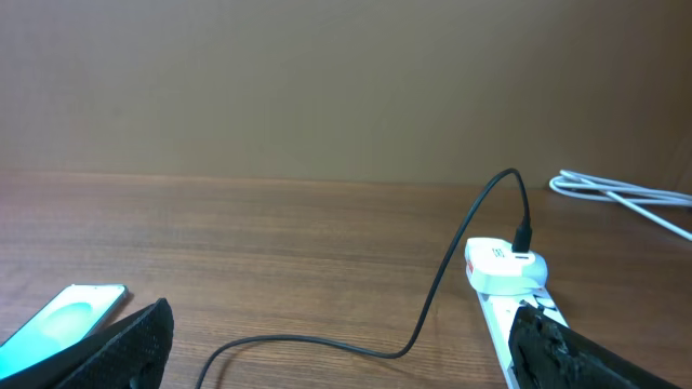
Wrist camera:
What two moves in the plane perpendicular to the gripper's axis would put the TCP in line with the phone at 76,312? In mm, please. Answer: 259 millimeters left / 174 millimeters down
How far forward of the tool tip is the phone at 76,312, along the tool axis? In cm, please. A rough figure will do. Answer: ~18 centimeters
